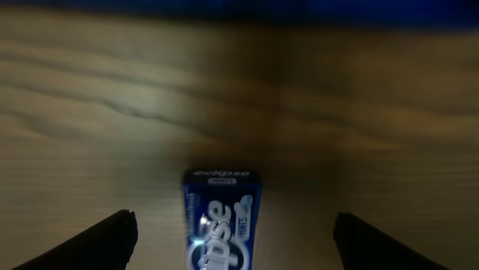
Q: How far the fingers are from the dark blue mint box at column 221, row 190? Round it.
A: ~3 cm
